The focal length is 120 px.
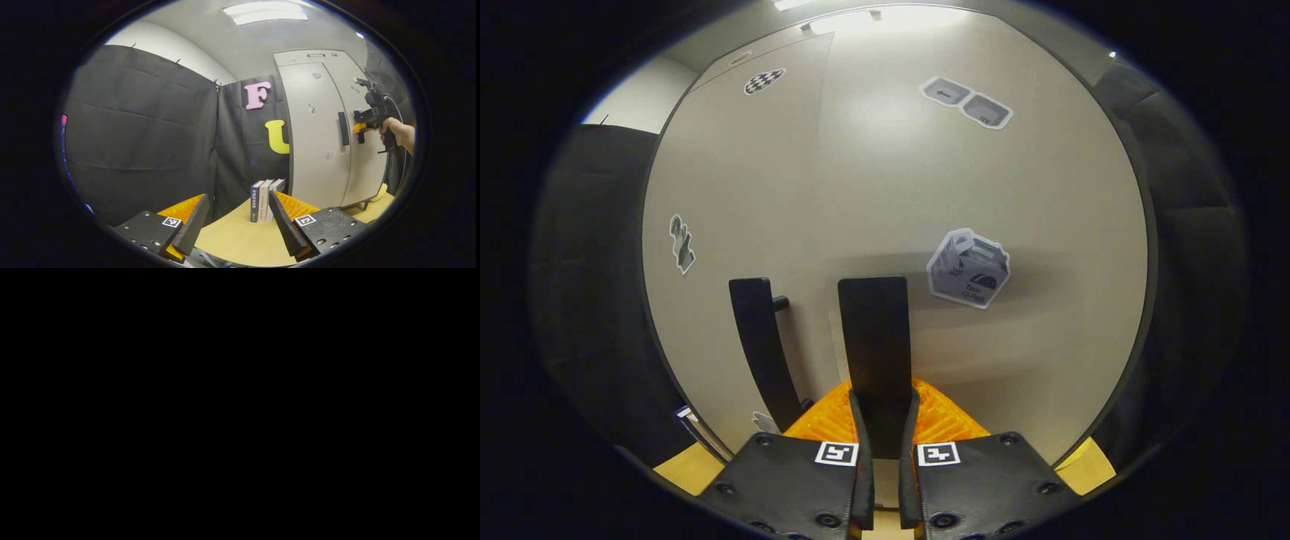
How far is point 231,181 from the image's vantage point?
1171 mm

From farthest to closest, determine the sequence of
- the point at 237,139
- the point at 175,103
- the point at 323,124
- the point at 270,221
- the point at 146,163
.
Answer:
the point at 237,139 > the point at 175,103 > the point at 146,163 > the point at 270,221 > the point at 323,124

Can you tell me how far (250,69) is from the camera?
2491 millimetres

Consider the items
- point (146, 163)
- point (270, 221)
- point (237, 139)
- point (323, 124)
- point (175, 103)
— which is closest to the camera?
point (323, 124)

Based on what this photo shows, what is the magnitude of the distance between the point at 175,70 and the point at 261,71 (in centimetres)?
222.9

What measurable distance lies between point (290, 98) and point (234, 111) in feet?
2.595

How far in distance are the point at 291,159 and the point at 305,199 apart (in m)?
0.245

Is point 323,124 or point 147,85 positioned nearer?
point 323,124

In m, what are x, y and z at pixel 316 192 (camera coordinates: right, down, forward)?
(0.368, 0.294, 0.390)

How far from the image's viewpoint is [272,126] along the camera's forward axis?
1.062 m

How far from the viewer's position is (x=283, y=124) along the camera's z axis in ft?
3.310

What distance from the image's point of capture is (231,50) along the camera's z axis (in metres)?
1.957

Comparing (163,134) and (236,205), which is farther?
(236,205)

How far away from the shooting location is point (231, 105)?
1.260 m

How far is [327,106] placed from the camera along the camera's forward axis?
15.87 inches

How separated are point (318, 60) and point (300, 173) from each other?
2.263 ft

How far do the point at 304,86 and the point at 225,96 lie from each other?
0.987 metres

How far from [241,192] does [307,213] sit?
4.076ft

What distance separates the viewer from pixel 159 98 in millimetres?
808

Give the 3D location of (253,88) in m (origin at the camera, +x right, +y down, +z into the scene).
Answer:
(0.184, -0.560, 1.170)

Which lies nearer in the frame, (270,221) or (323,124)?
(323,124)

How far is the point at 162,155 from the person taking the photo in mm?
803

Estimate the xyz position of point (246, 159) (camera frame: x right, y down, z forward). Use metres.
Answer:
(0.102, 0.270, 1.157)
